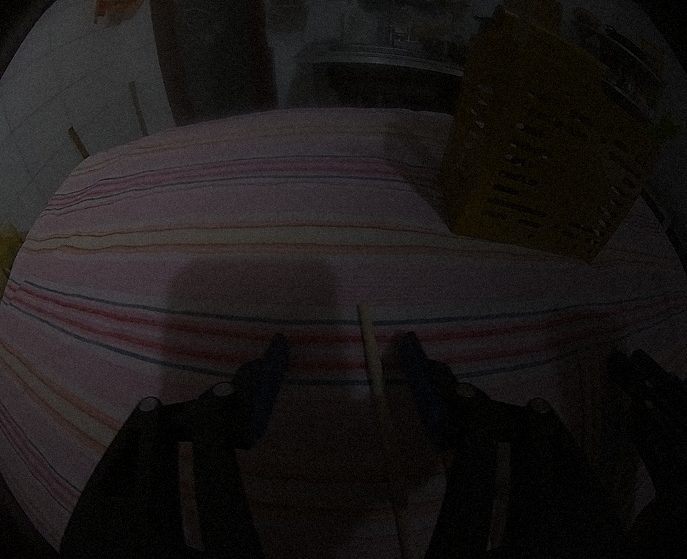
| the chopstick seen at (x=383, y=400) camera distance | 106 millimetres |
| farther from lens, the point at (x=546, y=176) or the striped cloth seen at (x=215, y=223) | the striped cloth seen at (x=215, y=223) |
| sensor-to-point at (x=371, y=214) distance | 169 millimetres |
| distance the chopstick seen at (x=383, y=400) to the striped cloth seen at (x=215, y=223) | 146 millimetres |
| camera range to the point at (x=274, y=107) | 1224 millimetres |
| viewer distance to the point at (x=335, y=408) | 104 millimetres |
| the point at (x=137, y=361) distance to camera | 106 millimetres |
